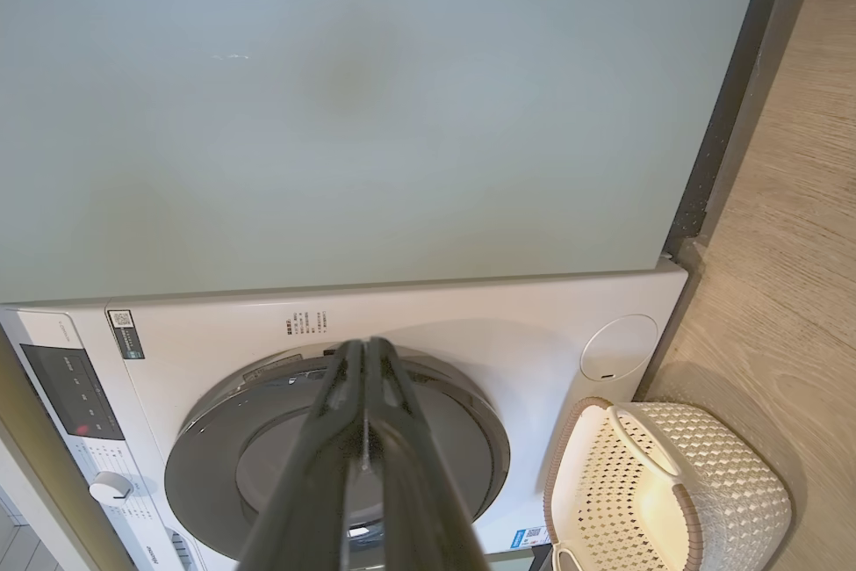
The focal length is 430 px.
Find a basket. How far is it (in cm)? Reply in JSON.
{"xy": [654, 498], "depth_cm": 62.5}
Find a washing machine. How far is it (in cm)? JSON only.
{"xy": [174, 378], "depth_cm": 50.4}
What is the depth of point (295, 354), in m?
0.51
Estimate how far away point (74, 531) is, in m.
0.60
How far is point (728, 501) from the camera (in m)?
0.40
